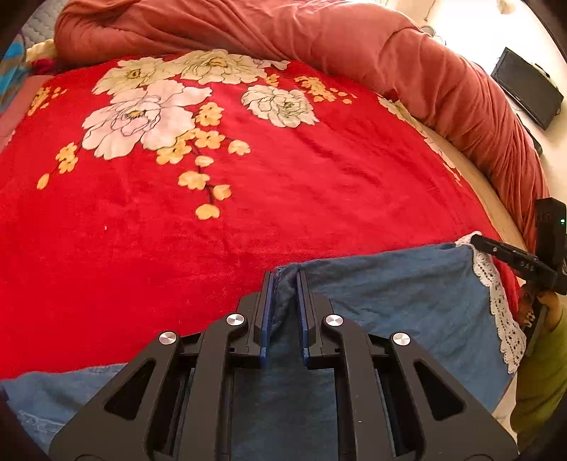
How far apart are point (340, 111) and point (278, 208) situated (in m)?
0.236

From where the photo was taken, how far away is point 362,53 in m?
0.354

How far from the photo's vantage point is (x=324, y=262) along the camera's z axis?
129 millimetres

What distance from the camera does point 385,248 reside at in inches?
6.83

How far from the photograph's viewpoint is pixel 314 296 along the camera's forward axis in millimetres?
94

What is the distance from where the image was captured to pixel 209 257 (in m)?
0.126

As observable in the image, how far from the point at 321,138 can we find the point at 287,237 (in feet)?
0.487

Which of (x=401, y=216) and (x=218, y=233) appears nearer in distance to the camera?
(x=218, y=233)

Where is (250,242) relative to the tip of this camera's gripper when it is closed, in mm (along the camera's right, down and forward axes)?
(-21, -25, 10)

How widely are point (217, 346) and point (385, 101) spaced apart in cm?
54.6

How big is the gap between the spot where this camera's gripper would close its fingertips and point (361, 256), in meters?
0.058

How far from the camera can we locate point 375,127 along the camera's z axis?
310mm

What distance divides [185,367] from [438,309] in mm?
180

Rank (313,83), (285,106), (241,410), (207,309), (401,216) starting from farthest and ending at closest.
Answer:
(313,83) → (285,106) → (401,216) → (207,309) → (241,410)

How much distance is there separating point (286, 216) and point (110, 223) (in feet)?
0.425

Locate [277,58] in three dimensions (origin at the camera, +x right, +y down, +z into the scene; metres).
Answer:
(-0.011, -0.345, 0.351)

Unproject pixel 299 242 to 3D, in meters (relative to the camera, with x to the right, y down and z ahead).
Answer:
(0.012, 0.011, 0.152)

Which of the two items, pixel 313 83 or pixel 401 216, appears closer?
pixel 401 216

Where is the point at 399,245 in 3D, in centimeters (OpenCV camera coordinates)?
(10.8, 1.7, 18.0)

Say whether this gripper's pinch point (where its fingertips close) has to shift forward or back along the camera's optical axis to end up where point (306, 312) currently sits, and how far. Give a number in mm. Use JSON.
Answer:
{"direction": "back", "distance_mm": 47}

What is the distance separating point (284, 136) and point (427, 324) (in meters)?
0.222

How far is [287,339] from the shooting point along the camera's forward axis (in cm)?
10.1

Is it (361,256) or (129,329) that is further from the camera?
(361,256)

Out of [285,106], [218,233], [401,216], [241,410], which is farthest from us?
[285,106]

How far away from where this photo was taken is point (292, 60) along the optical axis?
14.03 inches

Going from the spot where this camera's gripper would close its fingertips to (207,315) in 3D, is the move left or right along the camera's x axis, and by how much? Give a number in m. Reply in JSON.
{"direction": "left", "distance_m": 0.041}

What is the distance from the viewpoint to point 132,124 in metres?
0.171
